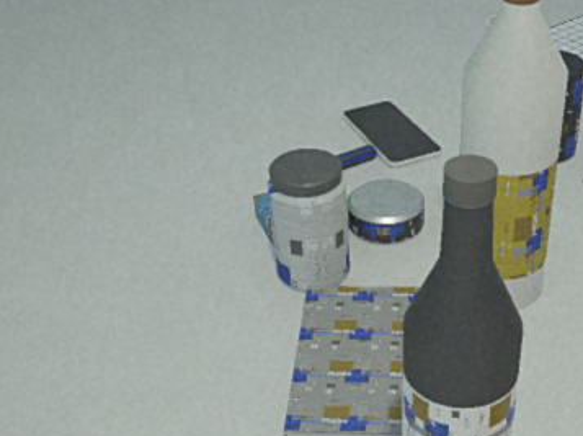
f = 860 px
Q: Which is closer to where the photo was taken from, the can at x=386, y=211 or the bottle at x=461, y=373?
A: bottle
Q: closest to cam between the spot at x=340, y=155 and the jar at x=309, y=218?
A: jar at x=309, y=218
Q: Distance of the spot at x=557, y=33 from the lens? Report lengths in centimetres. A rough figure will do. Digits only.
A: 131
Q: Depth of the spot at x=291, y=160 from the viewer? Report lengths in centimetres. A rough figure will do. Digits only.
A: 83
